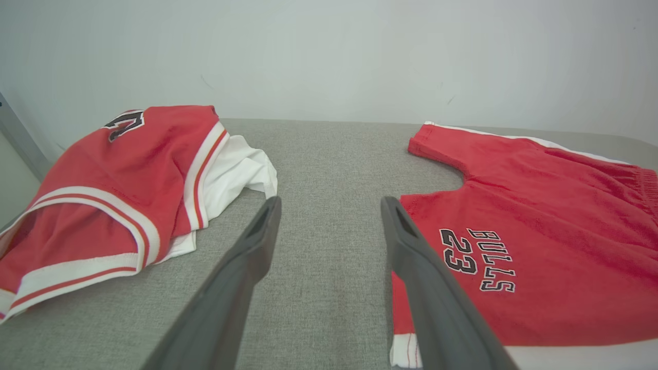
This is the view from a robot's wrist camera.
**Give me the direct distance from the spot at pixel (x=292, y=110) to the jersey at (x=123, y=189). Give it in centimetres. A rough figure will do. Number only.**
44

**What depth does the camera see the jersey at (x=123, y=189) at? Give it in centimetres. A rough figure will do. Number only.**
21

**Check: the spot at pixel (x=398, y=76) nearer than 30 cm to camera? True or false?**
False.

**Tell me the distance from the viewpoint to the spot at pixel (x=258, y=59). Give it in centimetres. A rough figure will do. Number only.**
54

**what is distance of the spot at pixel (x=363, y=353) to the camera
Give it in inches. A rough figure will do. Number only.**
6

